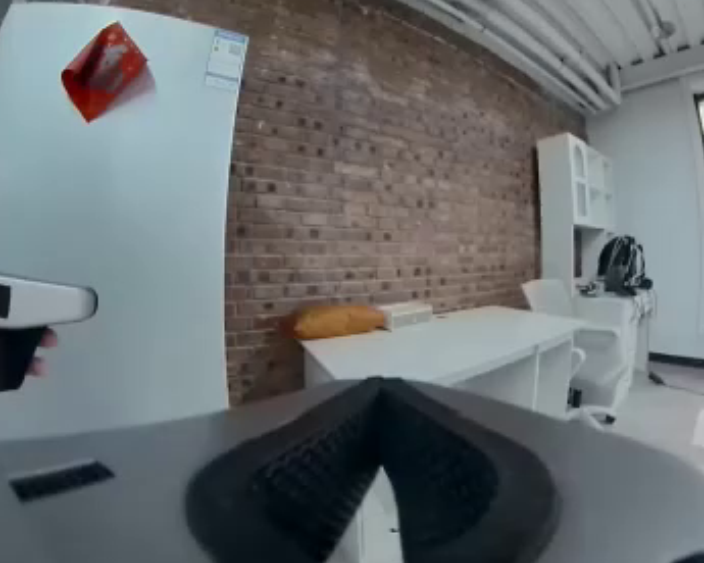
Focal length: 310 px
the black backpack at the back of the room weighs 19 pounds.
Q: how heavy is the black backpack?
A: it weighs 19 pounds.
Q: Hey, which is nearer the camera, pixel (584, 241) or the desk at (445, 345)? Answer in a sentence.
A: The desk at (445, 345) is in front.
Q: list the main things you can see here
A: white desk, chair, cabinet, black backpack, orange cushion-like thing, red paper, gripper
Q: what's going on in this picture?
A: it's a wide view from a gripper's camera of a room with a brick wall, white furniture and a big pale panel on the left.
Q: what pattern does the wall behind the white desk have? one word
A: brick
